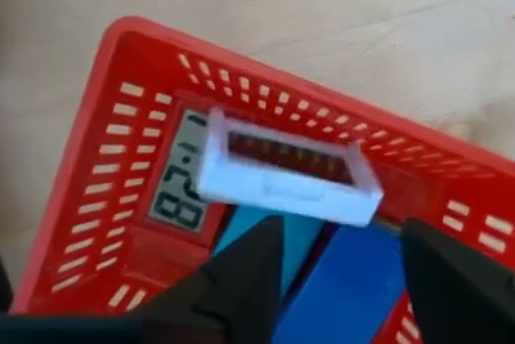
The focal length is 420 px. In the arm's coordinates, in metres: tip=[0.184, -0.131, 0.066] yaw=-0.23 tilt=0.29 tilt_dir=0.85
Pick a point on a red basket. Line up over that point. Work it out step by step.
Red basket: at (133, 94)
Going straight down, the gripper lands at: (318, 207)
Gap right in the picture ≈ -0.062 m
Gap up in the picture ≈ 0.039 m
Picture right, in the arm's axes = (cos(yaw), sin(yaw)) = (cos(-0.23), sin(-0.23)) = (0.974, -0.228)
Picture up, in the arm's axes = (-sin(yaw), cos(yaw)) = (0.228, 0.974)
Move = gap right × picture right + gap up × picture up = -0.062 × (0.974, -0.228) + 0.039 × (0.228, 0.974) = (-0.051, 0.052) m
New position = tip + move = (0.184, -0.131) + (-0.051, 0.052) = (0.133, -0.079) m
Distance to move = √((-0.051)² + 0.052²) = 0.073 m
Lined up to begin with (within 0.02 m)? 0.073 ≥ 0.02, so no
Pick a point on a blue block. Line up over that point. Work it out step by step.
Blue block: at (340, 293)
Going straight down, the gripper lands at: (318, 207)
Gap right in the picture ≈ 0.010 m
Gap up in the picture ≈ -0.036 m
Picture right, in the arm's axes = (cos(yaw), sin(yaw)) = (cos(-0.23), sin(-0.23)) = (0.974, -0.228)
Picture up, in the arm's axes = (-sin(yaw), cos(yaw)) = (0.228, 0.974)
Move = gap right × picture right + gap up × picture up = 0.010 × (0.974, -0.228) + (-0.036) × (0.228, 0.974) = (0.002, -0.037) m
New position = tip + move = (0.184, -0.131) + (0.002, -0.037) = (0.186, -0.168) m
Distance to move = √(0.002² + (-0.037)²) = 0.037 m
Lined up to begin with (within 0.02 m)? 0.037 ≥ 0.02, so no
